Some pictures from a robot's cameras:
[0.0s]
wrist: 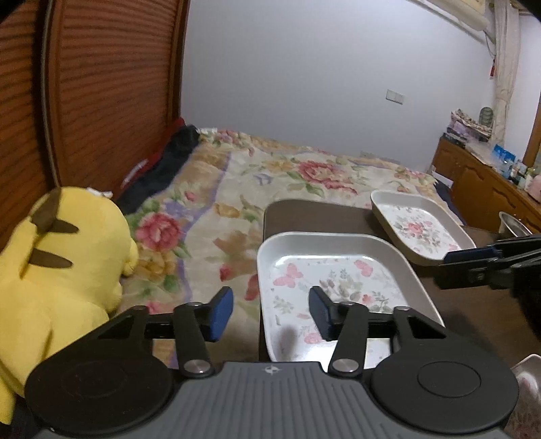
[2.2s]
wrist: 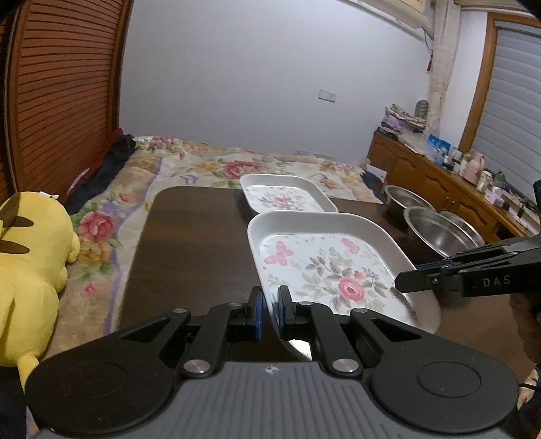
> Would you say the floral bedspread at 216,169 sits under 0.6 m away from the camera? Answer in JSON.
{"value": false}
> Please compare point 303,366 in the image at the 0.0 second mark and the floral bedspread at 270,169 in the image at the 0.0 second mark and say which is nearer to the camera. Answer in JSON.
{"value": "point 303,366 in the image at the 0.0 second mark"}
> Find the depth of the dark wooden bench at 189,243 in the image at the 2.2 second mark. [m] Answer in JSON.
{"value_m": 0.295}
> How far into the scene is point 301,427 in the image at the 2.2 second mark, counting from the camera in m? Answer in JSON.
{"value_m": 0.040}
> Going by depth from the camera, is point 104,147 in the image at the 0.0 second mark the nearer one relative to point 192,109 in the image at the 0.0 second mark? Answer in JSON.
{"value": true}
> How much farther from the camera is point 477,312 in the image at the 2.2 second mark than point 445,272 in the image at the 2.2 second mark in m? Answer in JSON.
{"value_m": 0.133}
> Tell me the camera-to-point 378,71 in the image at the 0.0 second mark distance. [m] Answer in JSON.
{"value_m": 1.530}
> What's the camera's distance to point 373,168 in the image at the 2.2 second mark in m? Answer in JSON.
{"value_m": 2.081}
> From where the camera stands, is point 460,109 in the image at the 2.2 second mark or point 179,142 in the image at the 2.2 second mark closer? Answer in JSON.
{"value": "point 179,142 in the image at the 2.2 second mark"}
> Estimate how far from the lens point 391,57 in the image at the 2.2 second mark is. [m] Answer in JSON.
{"value_m": 1.693}
